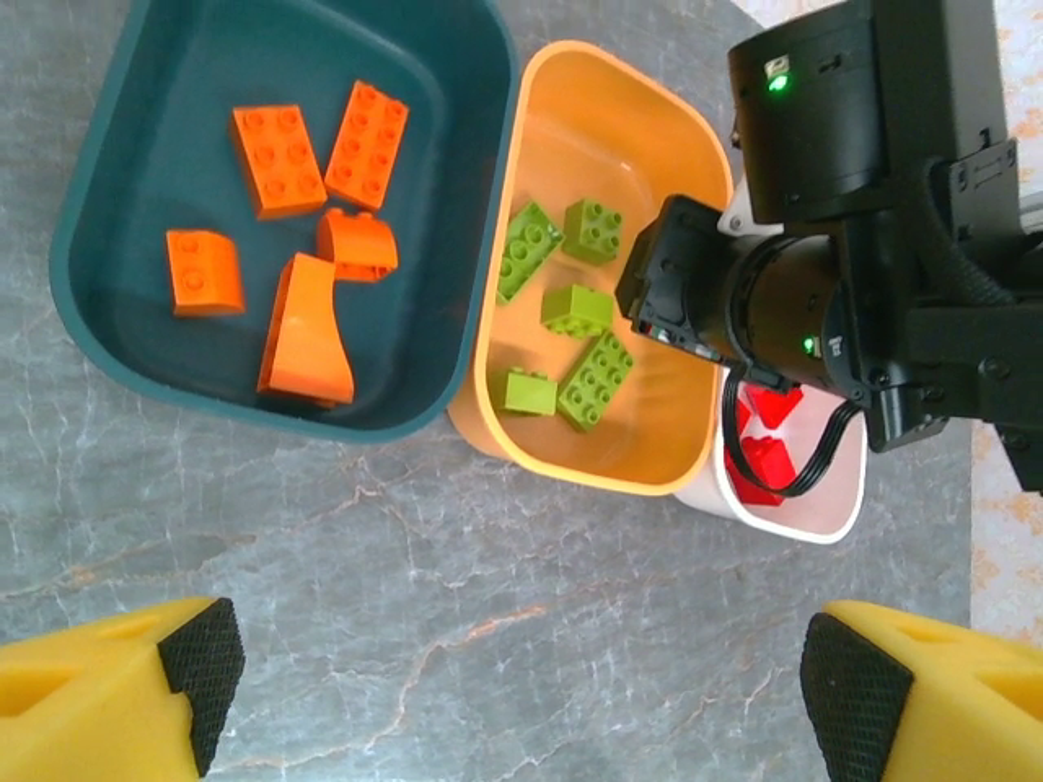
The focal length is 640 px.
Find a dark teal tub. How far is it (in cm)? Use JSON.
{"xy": [157, 170], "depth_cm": 29.5}
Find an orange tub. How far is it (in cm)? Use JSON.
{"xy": [603, 134], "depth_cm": 42.5}
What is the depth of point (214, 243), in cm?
27.8
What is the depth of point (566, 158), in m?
0.422
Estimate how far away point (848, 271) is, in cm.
19.6
